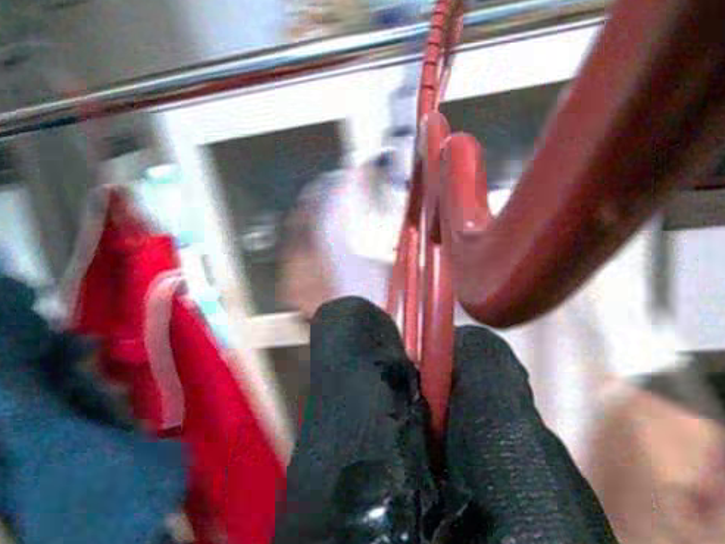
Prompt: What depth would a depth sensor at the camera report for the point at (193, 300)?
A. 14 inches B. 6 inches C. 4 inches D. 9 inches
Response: A. 14 inches

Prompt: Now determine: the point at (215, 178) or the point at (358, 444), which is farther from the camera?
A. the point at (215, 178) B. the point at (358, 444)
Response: A. the point at (215, 178)

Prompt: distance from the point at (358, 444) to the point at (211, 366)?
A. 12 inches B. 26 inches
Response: A. 12 inches

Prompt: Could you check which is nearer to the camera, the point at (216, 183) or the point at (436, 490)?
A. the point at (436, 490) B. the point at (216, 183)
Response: A. the point at (436, 490)

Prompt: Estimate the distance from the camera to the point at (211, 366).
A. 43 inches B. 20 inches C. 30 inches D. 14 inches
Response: D. 14 inches

